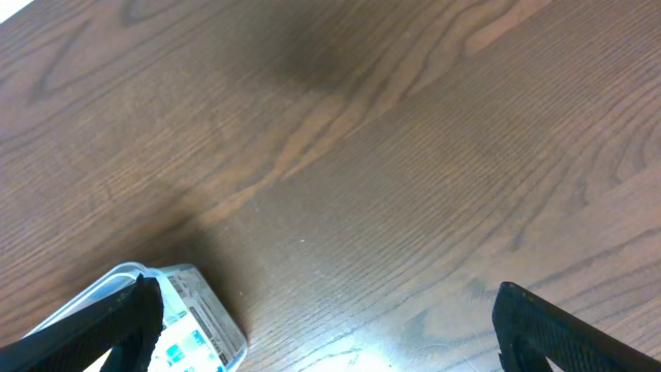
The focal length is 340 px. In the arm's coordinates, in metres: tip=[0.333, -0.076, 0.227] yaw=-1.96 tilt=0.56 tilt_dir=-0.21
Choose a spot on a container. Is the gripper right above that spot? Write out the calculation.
Container: pixel (200, 345)
Where the gripper would land: (355, 249)
Offset right in the picture ≈ -0.125 m
Offset up in the picture ≈ -0.076 m
Picture right, in the arm's axes = (cos(yaw), sin(yaw)) = (cos(-1.96), sin(-1.96)) = (-0.379, -0.925)
Picture up, in the arm's axes = (-sin(yaw), cos(yaw)) = (0.925, -0.379)
Move = offset right × picture right + offset up × picture up = -0.125 × (-0.379, -0.925) + (-0.076) × (0.925, -0.379) = (-0.023, 0.144) m
New position = tip + move = (0.333, -0.076) + (-0.023, 0.144) = (0.310, 0.068) m
Length of the move = √((-0.023)² + 0.144²) = 0.146 m
Lined up (within 0.02 m)? 0.146 ≥ 0.02, so no
